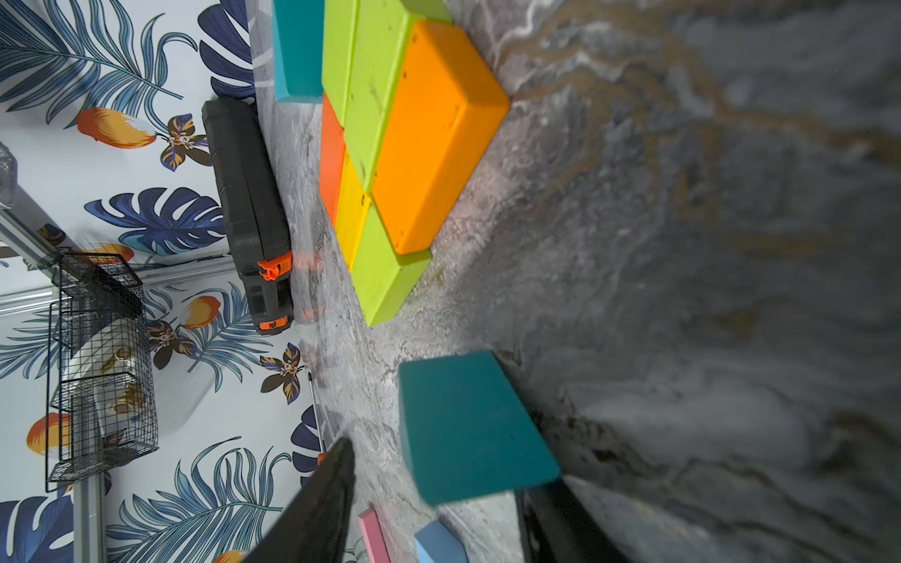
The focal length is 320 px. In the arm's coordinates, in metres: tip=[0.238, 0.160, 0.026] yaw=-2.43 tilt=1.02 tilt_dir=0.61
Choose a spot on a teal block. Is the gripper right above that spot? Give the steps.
Teal block: pixel (468, 429)
Where the gripper would land: (499, 420)
Error right in the picture ≈ 0.016 m, ignoring height (the point only appears left of the landing spot because of the viewpoint)
Error up in the picture ≈ 0.025 m, ignoring height (the point only appears below the landing spot because of the viewpoint)
Picture right, in the arm's axes = (cos(yaw), sin(yaw)) = (cos(-2.43), sin(-2.43)) = (-0.757, -0.653)
Picture up, in the arm's axes = (-sin(yaw), cos(yaw)) = (0.653, -0.757)
Move = error right × picture right + error up × picture up = 0.016 × (-0.757, -0.653) + 0.025 × (0.653, -0.757) = (0.004, -0.029) m
Goal = tip + move = (0.238, 0.160) + (0.004, -0.029) = (0.242, 0.131) m
Distance to move = √(0.004² + (-0.029)²) = 0.029 m
Lined up (within 0.02 m)? 0.029 ≥ 0.02, so no
